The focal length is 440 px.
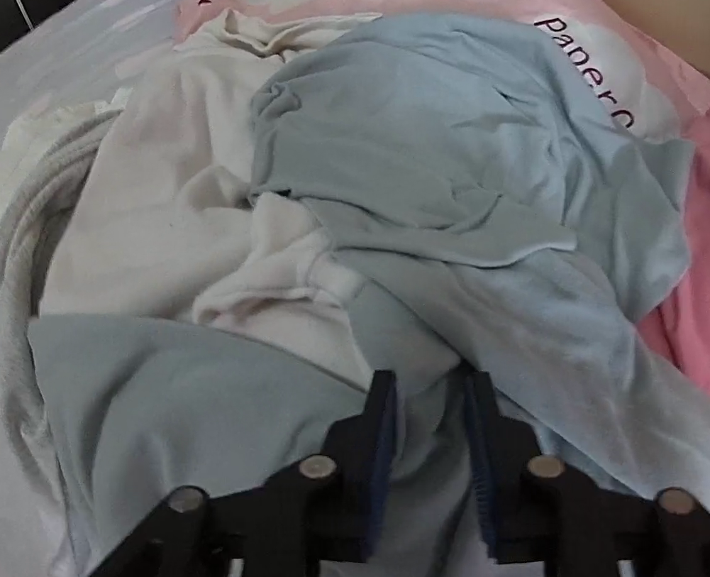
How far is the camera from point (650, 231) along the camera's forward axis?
0.187 m

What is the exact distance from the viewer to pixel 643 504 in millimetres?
62

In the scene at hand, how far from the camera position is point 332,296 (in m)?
0.141

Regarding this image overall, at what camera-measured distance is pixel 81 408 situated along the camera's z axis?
11.6cm

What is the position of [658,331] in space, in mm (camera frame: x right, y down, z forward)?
(151, 23, 180)

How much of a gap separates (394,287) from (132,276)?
0.094 meters

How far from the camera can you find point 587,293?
0.145 metres

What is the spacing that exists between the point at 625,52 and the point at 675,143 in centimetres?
10.8

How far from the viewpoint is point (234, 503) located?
0.245 feet

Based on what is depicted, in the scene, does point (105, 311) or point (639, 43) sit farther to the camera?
point (639, 43)

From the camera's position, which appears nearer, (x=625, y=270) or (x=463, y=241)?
(x=463, y=241)

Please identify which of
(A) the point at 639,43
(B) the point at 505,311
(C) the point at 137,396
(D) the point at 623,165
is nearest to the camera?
(C) the point at 137,396

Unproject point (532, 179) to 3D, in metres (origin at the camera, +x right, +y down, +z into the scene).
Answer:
(0.096, -0.060, 0.219)

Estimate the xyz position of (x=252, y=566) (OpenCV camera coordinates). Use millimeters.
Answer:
(-18, 42, 56)

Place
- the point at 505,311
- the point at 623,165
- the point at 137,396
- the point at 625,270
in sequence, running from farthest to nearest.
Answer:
the point at 623,165, the point at 625,270, the point at 505,311, the point at 137,396

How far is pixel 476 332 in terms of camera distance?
13.2 cm

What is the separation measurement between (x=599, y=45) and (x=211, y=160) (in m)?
0.274

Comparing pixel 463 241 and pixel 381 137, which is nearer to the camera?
pixel 463 241

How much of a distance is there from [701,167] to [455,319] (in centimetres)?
17.2

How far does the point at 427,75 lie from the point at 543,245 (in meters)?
0.142

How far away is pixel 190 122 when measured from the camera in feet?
0.662

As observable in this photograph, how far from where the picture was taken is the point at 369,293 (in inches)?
5.56

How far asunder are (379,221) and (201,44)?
224 mm
